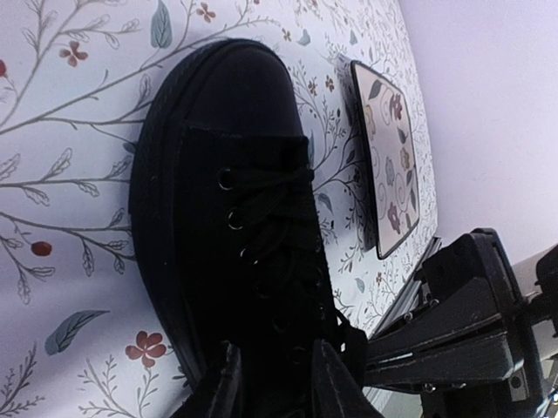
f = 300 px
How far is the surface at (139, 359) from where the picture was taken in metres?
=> 0.111 metres
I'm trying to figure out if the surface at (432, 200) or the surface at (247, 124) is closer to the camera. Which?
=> The surface at (247, 124)
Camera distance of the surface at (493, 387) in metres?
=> 0.096 metres
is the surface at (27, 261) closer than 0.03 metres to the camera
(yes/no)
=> No
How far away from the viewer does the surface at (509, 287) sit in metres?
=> 0.105 metres
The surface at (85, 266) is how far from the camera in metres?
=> 0.098 metres
